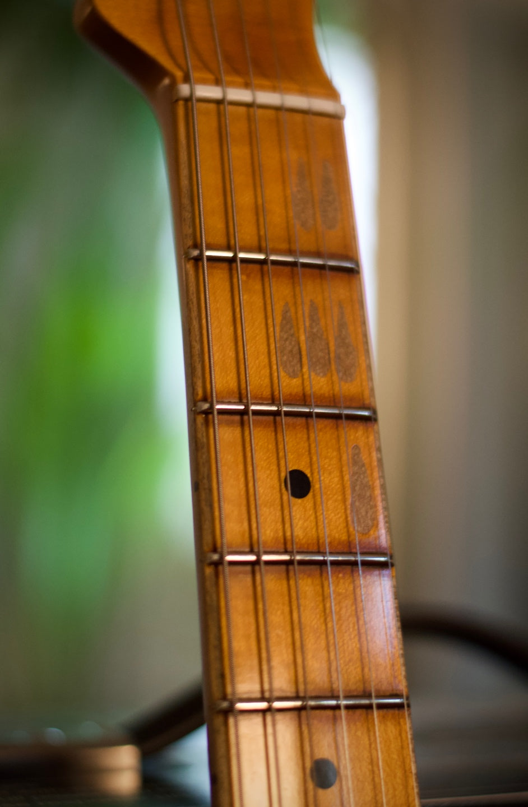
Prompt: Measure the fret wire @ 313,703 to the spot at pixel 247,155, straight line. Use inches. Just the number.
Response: 5.0

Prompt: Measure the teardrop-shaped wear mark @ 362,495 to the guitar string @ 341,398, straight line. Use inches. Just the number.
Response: 0.9

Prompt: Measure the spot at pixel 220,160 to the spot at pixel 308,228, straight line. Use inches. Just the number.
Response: 1.1

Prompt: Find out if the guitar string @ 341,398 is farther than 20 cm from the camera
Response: yes

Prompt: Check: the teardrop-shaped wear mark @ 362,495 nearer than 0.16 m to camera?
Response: no

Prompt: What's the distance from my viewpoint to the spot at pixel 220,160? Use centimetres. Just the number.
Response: 29.6

